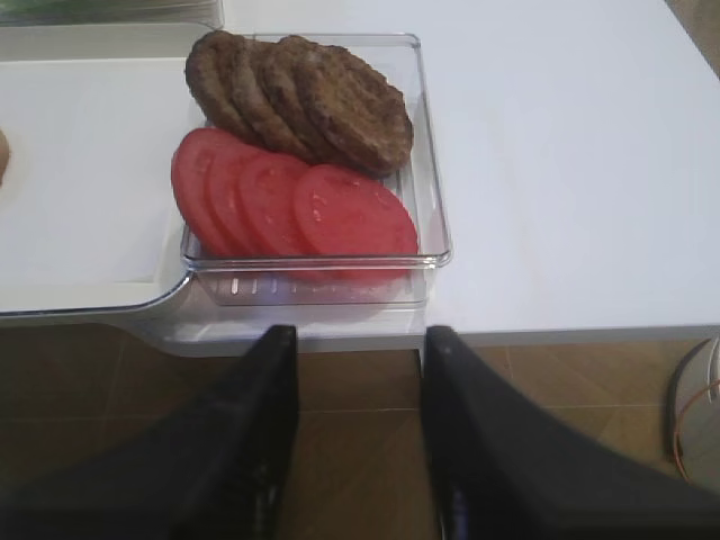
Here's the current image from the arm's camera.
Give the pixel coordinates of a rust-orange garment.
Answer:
Can't see any rust-orange garment
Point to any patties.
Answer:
(305, 97)
